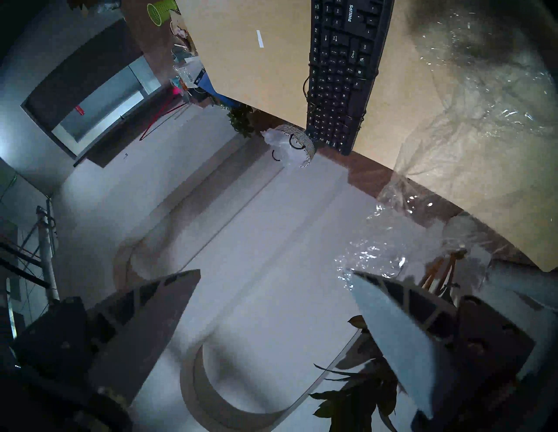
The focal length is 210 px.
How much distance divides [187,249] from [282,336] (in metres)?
1.179

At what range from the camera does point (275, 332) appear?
152.2 centimetres

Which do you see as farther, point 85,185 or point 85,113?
point 85,113

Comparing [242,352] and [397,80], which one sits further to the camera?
[242,352]

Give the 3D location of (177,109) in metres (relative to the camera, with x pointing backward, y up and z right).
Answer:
(-3.258, 1.728, -1.598)

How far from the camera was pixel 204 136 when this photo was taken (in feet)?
8.162

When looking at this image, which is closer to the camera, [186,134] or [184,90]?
[186,134]

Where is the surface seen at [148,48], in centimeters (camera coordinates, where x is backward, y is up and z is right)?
(-280.0, 262.9, -200.8)

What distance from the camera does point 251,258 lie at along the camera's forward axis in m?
1.633

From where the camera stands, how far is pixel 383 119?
40.8 cm

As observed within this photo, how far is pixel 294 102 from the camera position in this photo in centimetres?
55.7

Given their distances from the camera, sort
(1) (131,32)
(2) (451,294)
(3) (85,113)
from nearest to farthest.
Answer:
(2) (451,294)
(1) (131,32)
(3) (85,113)

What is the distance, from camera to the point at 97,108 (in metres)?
4.298

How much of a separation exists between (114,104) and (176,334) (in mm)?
5803

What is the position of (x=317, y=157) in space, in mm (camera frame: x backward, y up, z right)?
(-1978, 537, 396)

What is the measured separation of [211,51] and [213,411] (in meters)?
2.112

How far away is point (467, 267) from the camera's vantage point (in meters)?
1.293

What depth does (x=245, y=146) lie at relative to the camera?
2.529m

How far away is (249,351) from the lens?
1486 mm

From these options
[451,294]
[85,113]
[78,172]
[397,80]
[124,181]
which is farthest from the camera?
[85,113]

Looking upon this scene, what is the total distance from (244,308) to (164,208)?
4.422ft

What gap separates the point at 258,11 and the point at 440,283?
5.179ft

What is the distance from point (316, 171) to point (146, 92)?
5.377 meters
